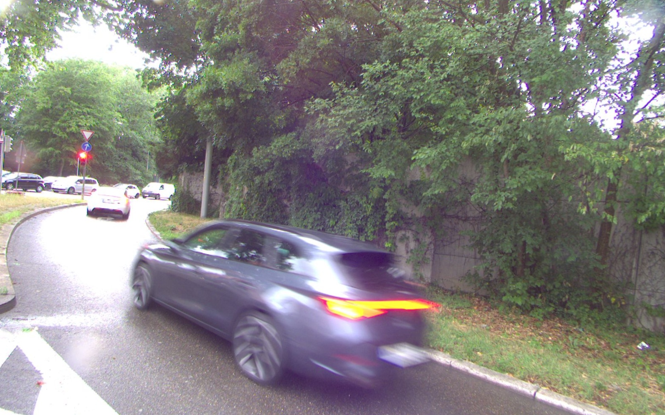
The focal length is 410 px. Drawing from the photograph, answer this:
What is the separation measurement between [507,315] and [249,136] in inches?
280

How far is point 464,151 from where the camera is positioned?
6385mm

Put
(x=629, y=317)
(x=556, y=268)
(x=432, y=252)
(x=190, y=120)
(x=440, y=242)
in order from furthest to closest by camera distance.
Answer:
(x=190, y=120) → (x=440, y=242) → (x=432, y=252) → (x=556, y=268) → (x=629, y=317)

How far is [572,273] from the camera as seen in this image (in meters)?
7.80

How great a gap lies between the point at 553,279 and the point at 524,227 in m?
1.48

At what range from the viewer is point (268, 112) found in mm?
9373

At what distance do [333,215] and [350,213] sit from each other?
0.77 meters

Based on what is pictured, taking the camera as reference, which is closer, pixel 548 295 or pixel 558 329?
pixel 558 329

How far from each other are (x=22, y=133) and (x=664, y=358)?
64.9 meters

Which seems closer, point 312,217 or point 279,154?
point 279,154

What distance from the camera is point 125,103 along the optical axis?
205ft

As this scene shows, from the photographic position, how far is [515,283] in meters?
7.92

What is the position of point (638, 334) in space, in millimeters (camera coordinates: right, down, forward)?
(5086, 2039, 7014)

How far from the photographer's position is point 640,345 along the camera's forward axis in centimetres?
657

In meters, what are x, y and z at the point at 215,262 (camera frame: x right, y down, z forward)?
(-1.30, 0.59, 4.55)

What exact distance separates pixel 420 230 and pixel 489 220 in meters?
1.47

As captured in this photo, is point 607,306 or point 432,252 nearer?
point 607,306

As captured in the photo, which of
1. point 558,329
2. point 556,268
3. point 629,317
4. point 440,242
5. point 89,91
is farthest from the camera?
point 89,91

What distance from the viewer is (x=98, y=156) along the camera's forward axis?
2335 inches

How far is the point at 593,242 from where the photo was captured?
717cm

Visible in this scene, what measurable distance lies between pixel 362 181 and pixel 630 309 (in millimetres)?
5525

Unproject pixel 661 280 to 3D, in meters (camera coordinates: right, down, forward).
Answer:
(5.79, 1.24, 7.48)

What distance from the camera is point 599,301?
765cm
